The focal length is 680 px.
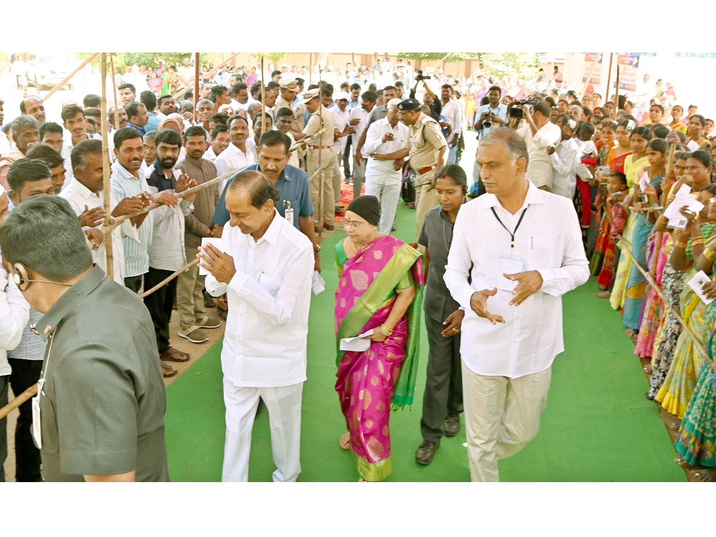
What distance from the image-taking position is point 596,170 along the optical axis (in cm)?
780

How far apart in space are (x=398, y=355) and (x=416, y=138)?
4.38 metres

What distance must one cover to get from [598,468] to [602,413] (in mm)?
735

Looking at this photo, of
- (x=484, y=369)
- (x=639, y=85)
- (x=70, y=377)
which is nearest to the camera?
(x=70, y=377)

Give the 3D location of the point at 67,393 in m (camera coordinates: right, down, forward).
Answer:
(-0.76, 0.33, 1.77)

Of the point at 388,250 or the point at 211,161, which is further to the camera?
the point at 211,161

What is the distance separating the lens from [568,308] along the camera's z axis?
21.9 ft

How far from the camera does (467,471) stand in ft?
12.9

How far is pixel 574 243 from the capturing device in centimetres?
316

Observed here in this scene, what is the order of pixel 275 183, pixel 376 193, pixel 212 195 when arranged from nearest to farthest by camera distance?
pixel 275 183 → pixel 212 195 → pixel 376 193

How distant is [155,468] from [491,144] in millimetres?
1942

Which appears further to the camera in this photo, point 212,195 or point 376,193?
point 376,193

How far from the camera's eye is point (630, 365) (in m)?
5.38

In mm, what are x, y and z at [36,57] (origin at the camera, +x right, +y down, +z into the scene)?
(-9036, -5921, 19016)

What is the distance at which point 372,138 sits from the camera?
27.0ft

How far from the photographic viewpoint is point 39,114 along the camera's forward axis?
7.02 m

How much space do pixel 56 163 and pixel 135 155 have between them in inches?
21.1

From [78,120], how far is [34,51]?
4.20m

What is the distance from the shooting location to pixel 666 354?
4668 millimetres

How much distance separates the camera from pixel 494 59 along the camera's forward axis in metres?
28.1

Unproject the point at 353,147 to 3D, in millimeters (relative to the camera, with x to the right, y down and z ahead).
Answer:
(-75, -2025, 11297)

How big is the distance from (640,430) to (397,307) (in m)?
1.95

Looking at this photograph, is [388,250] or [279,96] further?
[279,96]
